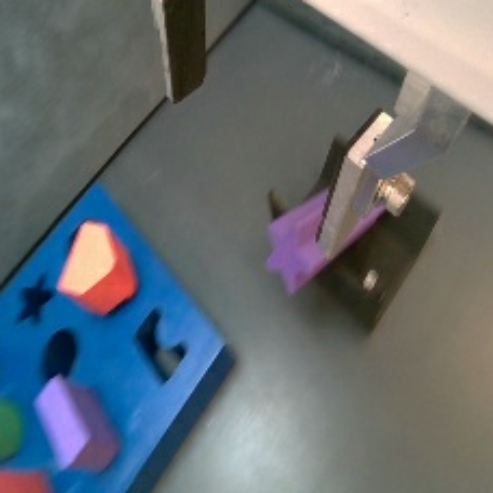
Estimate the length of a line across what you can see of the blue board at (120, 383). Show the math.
Real size ≈ 24.1 cm
Opposite edges: (7, 287), (183, 437)
Size in the image = √((183 - 7)² + (437 - 287)²) = 231 px
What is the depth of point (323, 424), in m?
0.30
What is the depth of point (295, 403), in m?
0.32
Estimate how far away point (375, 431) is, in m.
0.29
